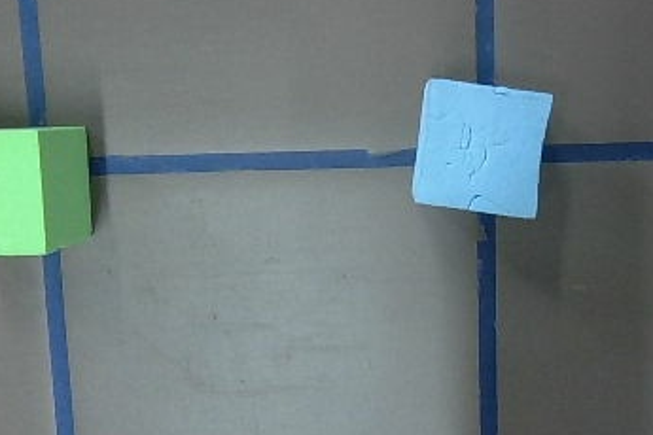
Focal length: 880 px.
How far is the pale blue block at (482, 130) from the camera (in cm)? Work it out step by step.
Real span ≈ 5.9 cm
Opposite edges: (472, 211), (489, 85)
Span in the image = √((489 − 472)² + (211 − 85)²) = 127 px
Distance = focal length × real span ÷ span in the image = 880 × 5.9 ÷ 127 = 40.9 cm
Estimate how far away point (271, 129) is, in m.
0.472
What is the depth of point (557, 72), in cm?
46.6
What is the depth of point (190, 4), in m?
0.463
